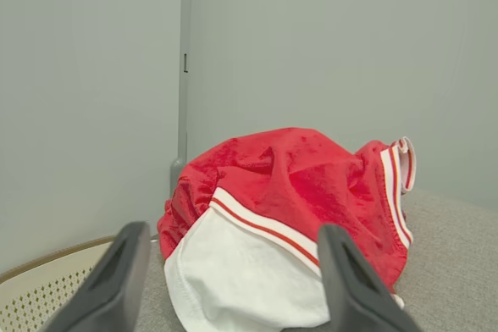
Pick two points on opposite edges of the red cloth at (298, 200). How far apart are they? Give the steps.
Real span ≈ 18.1 cm
Edge pixels: (177, 185), (399, 213)
Apparent span = √((399 − 177)² + (213 − 185)²) = 224 px
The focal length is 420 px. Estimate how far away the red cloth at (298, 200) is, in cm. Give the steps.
Depth = focal length × real span / apparent span = 420 × 18.1 / 224 = 33.9 cm
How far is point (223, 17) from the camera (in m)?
0.947
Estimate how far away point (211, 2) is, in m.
0.952
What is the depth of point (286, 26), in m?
0.874
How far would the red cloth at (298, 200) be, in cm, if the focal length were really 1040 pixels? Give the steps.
Depth = focal length × real span / apparent span = 1040 × 18.1 / 224 = 84.0 cm
